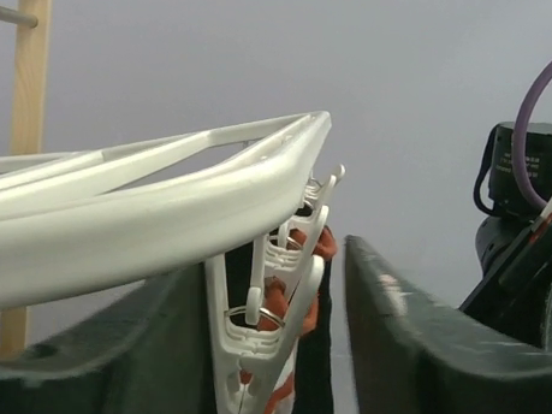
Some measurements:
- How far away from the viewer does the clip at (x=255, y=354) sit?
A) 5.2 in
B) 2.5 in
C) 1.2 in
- A
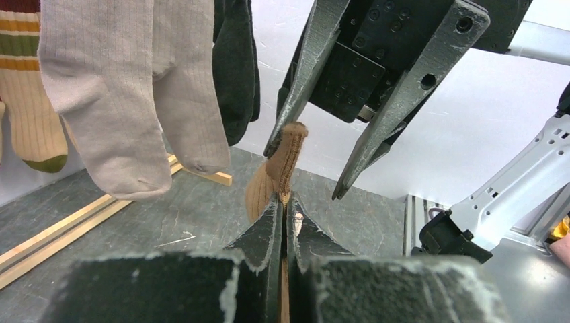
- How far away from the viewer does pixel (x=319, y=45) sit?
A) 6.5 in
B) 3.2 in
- A
